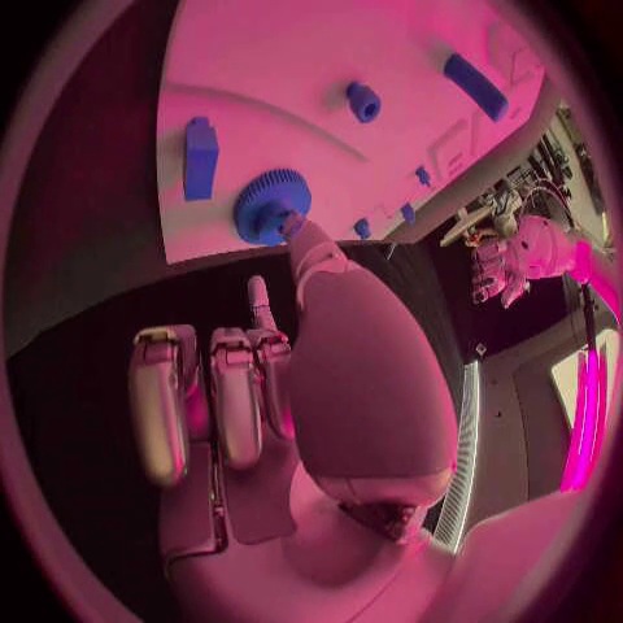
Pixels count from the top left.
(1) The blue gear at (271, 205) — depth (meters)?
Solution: That's 0.106 meters.
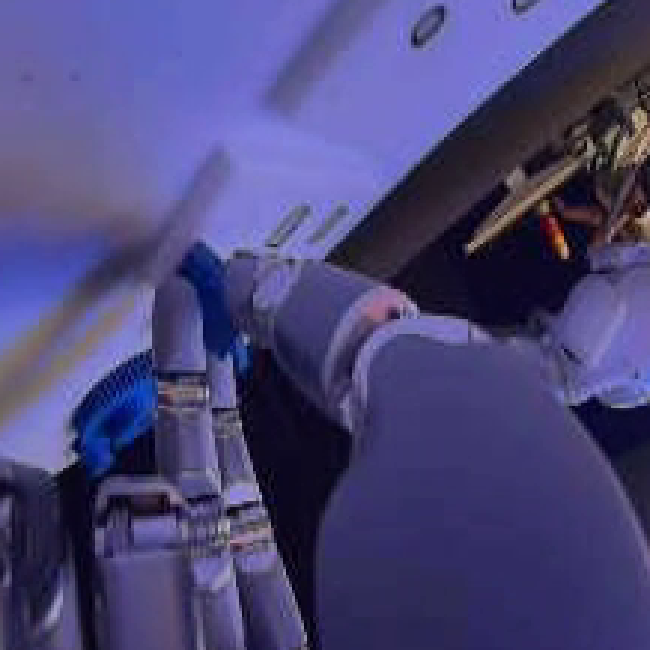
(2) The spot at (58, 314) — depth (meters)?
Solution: That's 0.107 meters.
